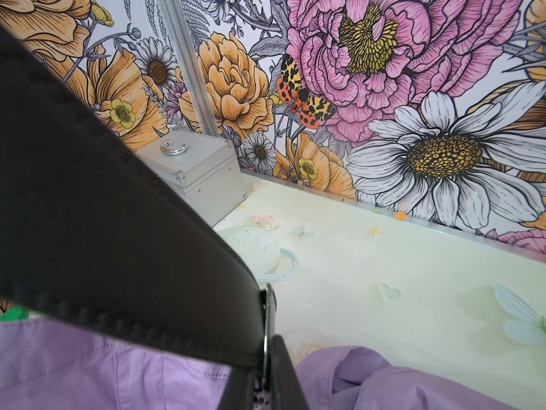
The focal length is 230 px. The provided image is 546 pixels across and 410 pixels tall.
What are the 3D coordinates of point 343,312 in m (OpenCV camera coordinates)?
(0.115, 0.166, 0.378)

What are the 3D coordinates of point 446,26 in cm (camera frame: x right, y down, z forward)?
(23.8, -22.8, 33.7)

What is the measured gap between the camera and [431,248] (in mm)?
442

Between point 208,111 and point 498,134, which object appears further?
point 208,111

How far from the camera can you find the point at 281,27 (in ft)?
1.533

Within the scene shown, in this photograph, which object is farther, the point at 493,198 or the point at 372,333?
the point at 493,198

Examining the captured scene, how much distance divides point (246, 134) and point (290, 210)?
0.278 metres

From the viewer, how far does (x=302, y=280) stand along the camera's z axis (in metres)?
0.430

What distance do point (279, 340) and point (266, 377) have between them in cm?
1.8

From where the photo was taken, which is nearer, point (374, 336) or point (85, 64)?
point (374, 336)

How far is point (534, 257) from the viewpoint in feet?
1.340

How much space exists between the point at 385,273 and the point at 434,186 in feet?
0.631

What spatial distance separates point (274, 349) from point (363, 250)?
1.374 feet

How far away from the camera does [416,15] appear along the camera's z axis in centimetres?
34.9

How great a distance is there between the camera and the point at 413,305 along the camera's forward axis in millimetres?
371

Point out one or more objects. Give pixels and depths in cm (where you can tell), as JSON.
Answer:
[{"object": "strap", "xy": [82, 213]}, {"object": "silver case", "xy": [195, 166], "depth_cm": 48.6}, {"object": "pale green ring", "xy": [294, 260]}, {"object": "metal buckle", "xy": [268, 319]}]

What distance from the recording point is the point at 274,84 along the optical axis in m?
0.547

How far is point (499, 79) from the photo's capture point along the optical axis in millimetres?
336
